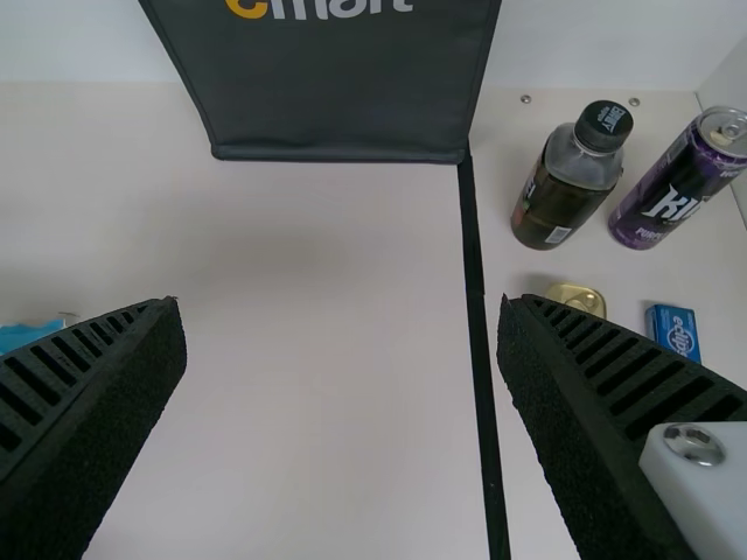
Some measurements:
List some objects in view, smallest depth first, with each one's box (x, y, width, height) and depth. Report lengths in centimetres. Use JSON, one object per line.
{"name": "purple beverage can", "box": [608, 107, 139, 143], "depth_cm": 36.1}
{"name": "plastic bottle", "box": [511, 100, 123, 150], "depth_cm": 38.2}
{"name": "small blue box", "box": [645, 304, 56, 59], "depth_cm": 43.1}
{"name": "gold tin can", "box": [545, 284, 62, 34], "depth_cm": 43.4}
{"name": "blue plastic object", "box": [0, 318, 64, 36], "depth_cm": 43.6}
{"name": "black shopping bag", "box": [140, 0, 360, 163], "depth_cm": 44.6}

